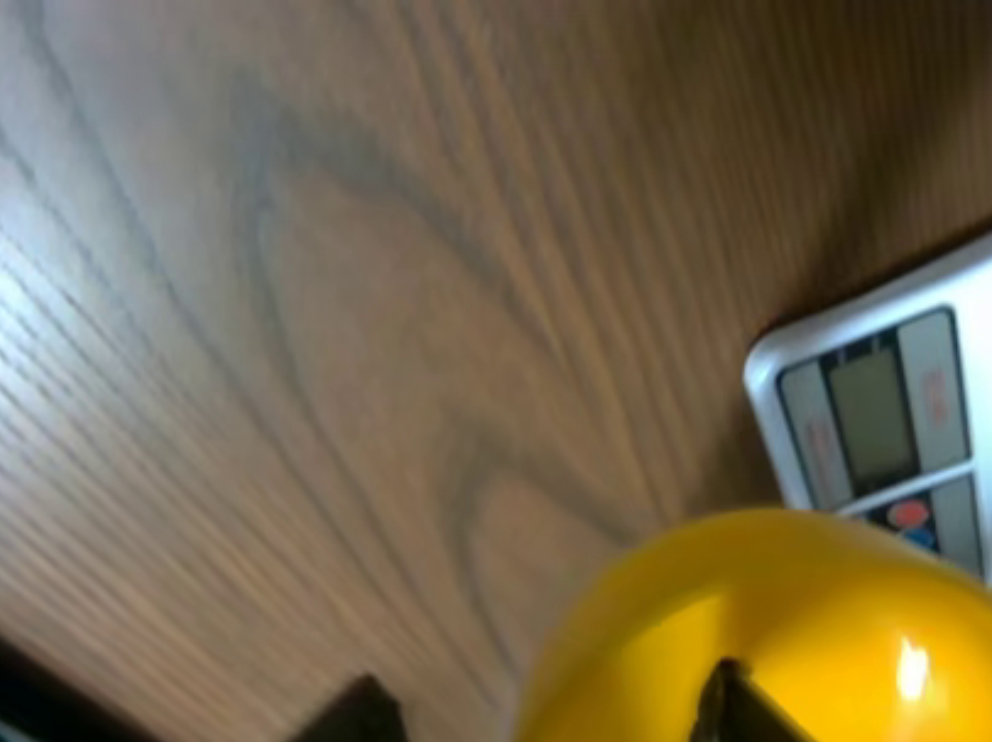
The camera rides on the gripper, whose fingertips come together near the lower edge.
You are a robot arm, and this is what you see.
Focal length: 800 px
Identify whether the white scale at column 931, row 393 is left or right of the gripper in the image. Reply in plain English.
With the gripper as reference, the white scale at column 931, row 393 sits to the right.
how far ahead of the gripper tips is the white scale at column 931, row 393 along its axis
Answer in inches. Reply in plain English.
Looking down the gripper's axis, the fingertips are behind the white scale at column 931, row 393 by 6.3 inches.
